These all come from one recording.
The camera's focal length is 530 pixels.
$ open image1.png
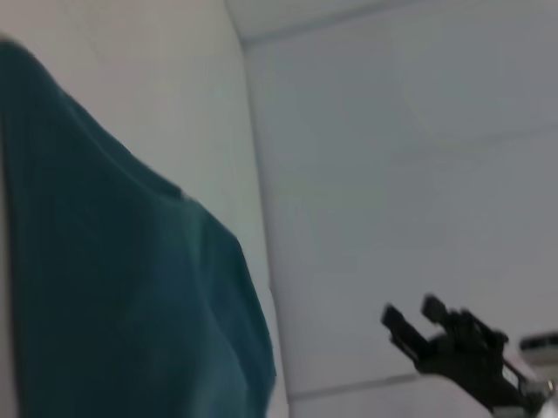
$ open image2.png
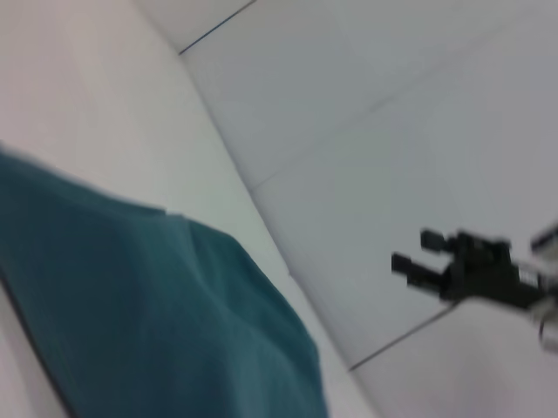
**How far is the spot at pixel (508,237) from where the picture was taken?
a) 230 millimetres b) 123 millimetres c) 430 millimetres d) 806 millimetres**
d)

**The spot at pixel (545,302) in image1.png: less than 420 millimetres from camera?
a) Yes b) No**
b)

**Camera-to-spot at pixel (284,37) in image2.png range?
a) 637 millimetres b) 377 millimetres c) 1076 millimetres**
c)

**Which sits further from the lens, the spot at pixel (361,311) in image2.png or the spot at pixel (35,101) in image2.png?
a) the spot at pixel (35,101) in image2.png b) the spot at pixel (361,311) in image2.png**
b)

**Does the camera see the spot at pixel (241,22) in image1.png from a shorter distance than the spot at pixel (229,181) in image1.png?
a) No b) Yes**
a)

